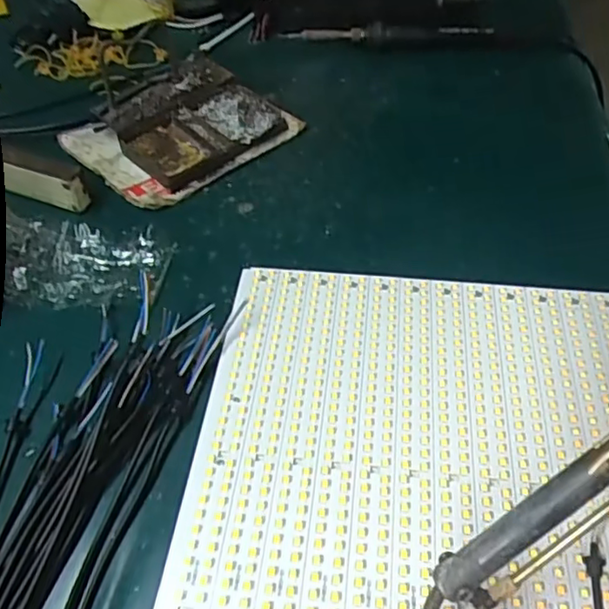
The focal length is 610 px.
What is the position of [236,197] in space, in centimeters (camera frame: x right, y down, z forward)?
(-4.7, -7.4, 42.0)

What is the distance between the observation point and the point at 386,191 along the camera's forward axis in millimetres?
426

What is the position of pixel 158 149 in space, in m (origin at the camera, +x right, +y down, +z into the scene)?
(-0.105, -0.112, 0.439)

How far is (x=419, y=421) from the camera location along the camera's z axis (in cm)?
30.0

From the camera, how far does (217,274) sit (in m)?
0.374

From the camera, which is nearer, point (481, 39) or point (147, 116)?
point (147, 116)

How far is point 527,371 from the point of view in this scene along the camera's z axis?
31.8 cm

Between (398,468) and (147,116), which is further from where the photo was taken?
(147,116)

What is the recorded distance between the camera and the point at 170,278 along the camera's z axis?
0.371 m

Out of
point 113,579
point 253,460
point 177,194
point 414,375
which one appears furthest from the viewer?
point 177,194

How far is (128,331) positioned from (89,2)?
34.8 centimetres

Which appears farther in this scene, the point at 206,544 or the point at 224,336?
the point at 224,336

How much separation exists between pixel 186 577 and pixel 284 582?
41 mm

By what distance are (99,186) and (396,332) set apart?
232 millimetres

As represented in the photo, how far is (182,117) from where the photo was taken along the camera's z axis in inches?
17.94

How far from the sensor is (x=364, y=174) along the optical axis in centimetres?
43.5

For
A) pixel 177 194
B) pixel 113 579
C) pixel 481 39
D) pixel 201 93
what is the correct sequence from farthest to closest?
pixel 481 39 > pixel 201 93 > pixel 177 194 > pixel 113 579

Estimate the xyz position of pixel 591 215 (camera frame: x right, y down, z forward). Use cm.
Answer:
(20.1, -6.2, 42.7)

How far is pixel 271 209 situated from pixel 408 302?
121mm

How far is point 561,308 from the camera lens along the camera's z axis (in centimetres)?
34.4

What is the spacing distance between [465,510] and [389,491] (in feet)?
0.111

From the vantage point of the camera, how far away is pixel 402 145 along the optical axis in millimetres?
457

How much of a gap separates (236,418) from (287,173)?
0.663 ft
